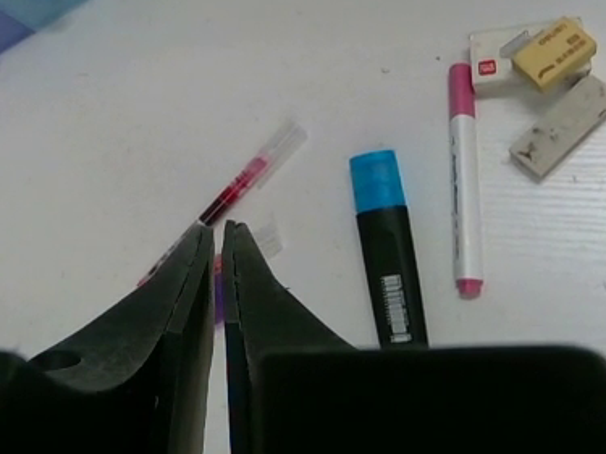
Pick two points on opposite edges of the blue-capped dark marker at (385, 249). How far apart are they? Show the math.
True span ≈ 2.6 cm
Endpoints: (363, 254), (412, 245)
Span in pixels = √((412 − 363)² + (254 − 245)²) = 50 px
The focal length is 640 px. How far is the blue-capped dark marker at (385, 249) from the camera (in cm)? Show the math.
Depth = focal length × true span ÷ span in pixels = 640 × 2.6 ÷ 50 = 33.3 cm
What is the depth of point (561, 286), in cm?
30.0
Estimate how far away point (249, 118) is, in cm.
40.4
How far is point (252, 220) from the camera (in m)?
0.381
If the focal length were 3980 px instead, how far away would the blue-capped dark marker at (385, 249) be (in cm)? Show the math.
Depth = focal length × true span ÷ span in pixels = 3980 × 2.6 ÷ 50 = 207.0 cm
